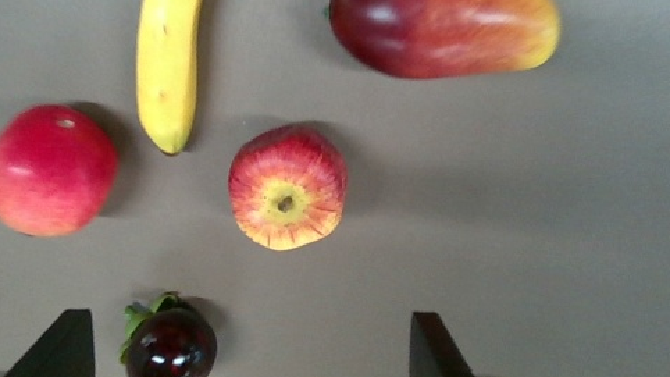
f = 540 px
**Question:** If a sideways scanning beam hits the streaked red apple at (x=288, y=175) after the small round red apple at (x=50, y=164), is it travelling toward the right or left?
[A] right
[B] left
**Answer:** A

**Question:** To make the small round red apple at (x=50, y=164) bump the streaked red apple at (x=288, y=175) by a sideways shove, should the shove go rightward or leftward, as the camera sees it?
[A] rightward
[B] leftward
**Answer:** A

